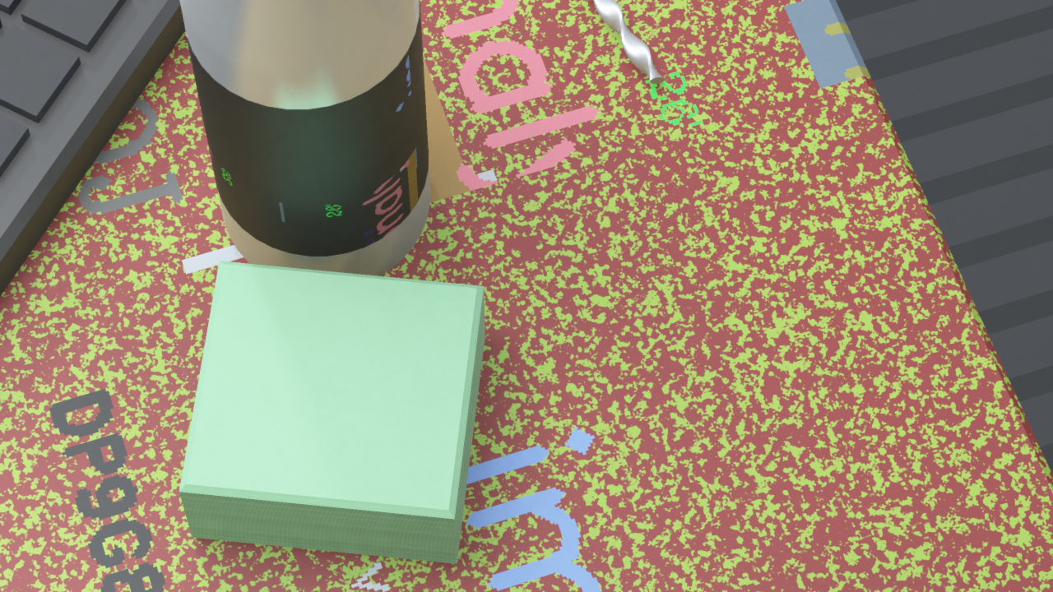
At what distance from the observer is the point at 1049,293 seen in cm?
126.7

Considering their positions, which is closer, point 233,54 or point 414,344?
point 233,54

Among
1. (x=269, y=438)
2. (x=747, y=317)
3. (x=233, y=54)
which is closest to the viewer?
(x=233, y=54)

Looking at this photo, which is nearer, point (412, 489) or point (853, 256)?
point (412, 489)

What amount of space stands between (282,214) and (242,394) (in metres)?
0.036

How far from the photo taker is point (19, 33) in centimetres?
56.4

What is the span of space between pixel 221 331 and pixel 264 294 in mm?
11

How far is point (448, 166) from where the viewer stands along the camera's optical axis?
0.570 metres

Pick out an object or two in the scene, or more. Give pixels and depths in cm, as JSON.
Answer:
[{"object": "block", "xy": [335, 412], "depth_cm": 51.7}]

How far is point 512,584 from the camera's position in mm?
529

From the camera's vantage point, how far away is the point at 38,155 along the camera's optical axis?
555 mm

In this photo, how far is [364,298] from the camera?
20.79 inches

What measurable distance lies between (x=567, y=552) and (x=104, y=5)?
0.487ft

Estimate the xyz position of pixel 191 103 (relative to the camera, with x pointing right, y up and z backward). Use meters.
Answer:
(-0.070, 0.040, -0.576)

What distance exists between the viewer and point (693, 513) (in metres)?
0.535

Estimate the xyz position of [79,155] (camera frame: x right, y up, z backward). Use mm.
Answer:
(-90, 28, -559)

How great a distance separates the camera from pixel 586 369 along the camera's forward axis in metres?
0.549

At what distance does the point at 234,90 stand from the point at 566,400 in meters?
0.098
